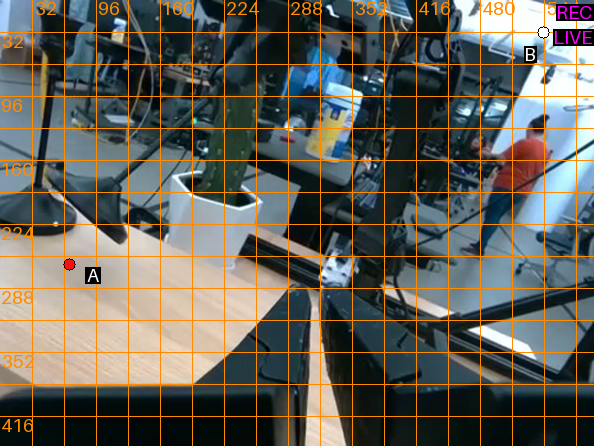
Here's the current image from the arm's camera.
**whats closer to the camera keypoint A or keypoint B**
keypoint A

